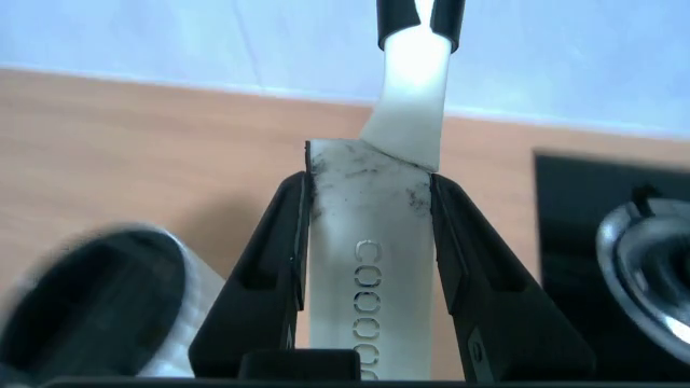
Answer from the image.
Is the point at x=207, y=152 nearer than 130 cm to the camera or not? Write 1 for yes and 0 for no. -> 1
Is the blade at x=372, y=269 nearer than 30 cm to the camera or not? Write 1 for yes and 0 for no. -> 1
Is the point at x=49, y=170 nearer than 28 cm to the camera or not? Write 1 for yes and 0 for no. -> 0
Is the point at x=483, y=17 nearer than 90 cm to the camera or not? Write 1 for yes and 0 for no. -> 1
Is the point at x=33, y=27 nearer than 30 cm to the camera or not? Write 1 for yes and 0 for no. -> 0
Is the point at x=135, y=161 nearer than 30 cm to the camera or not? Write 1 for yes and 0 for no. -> 0
